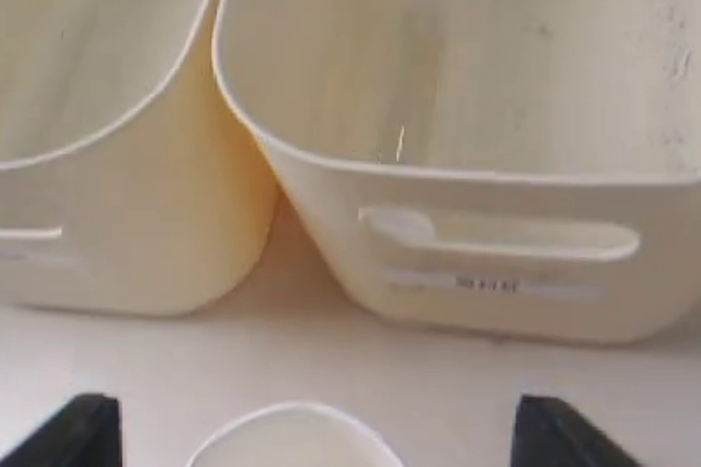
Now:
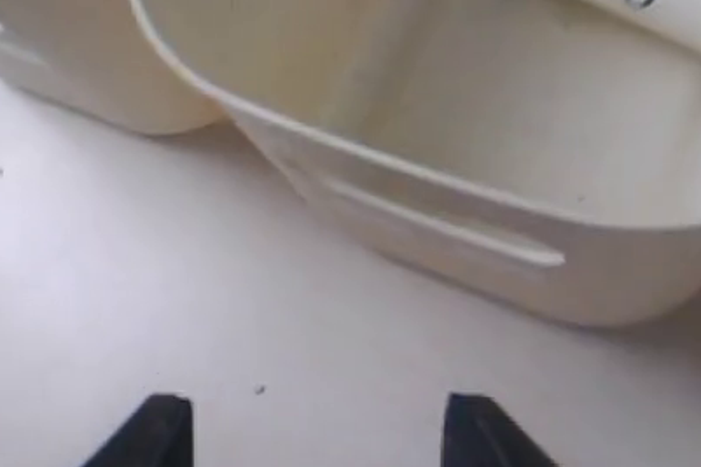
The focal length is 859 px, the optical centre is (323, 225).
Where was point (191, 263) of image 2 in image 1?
out of view
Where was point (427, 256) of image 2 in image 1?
[39, 294]
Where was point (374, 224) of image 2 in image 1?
out of view
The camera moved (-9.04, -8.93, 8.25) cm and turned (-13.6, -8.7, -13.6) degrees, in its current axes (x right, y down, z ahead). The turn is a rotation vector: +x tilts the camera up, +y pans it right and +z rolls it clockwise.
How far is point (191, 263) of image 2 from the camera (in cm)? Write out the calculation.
In image 1: out of view, so can't triangulate
Depth: about 33.8 cm
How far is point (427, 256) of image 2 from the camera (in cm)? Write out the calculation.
In image 1: (39, 294)
Lens distortion: small
With the camera's turn undone = (39, 294) rotated by (13.6, 8.7, 13.6) degrees = (190, 39)
Disparity in x = 190 - 427 = -237 px
Pixels from centre = 190 - 323 = -133 px
Depth = (focal length * move right - pixels from centre * move ahead) / disparity = (859 * (-9.04) - (-133) * 8.25) / (-237) = (-7765.36 - (-1097.25)) / (-237) = -6668.11 / (-237) = 28.1 cm
